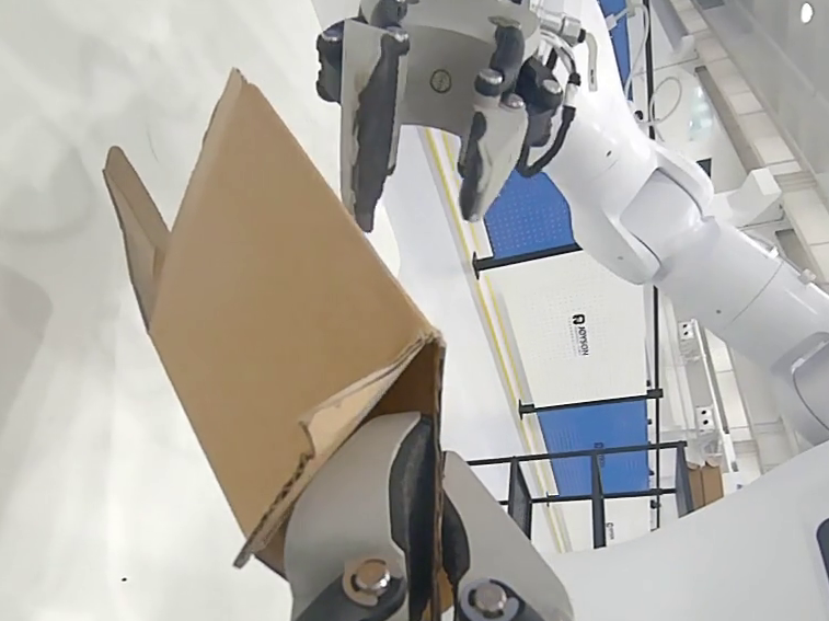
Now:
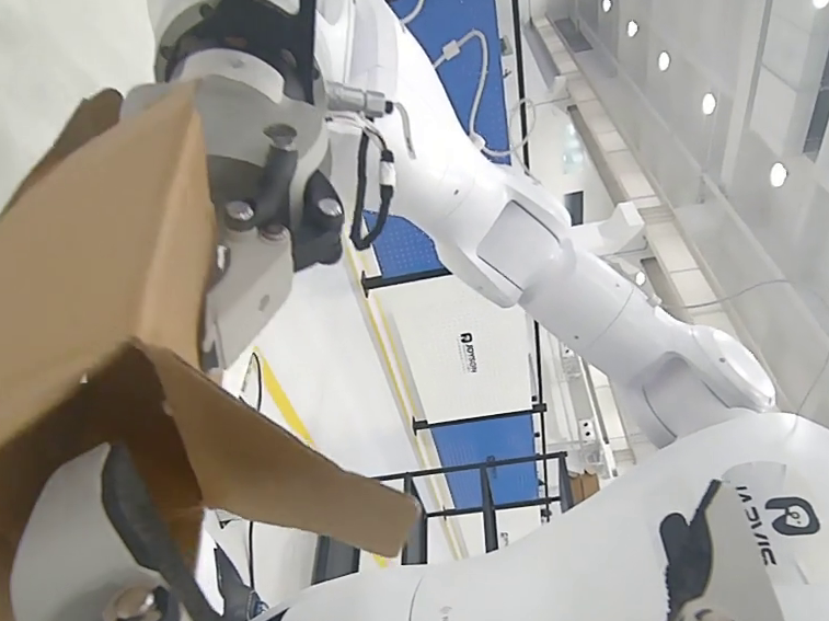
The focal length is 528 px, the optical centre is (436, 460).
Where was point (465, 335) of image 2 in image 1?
[578, 317]
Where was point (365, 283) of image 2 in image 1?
[476, 264]
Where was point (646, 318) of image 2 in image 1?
[795, 295]
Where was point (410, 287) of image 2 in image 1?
[522, 268]
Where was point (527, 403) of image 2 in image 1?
[641, 388]
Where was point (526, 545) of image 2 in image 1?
[653, 541]
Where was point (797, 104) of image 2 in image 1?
out of view
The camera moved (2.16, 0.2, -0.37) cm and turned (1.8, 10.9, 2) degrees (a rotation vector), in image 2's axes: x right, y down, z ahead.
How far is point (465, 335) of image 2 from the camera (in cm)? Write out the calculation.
Same point in image 1: (578, 317)
Lens distortion: small
With the camera's turn undone = (578, 317) rotated by (-1.8, -10.9, -2) degrees = (469, 336)
Shift in x = 469 - 465 = 4 px, too small to triangulate
Depth ≈ 366.4 cm
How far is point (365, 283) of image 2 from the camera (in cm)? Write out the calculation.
Same point in image 1: (476, 264)
Lens distortion: small
With the camera's turn undone = (476, 264) rotated by (-1.8, -10.9, -2) degrees = (369, 282)
Shift in x = 369 - 365 = 4 px, too small to triangulate
Depth ≈ 337.9 cm
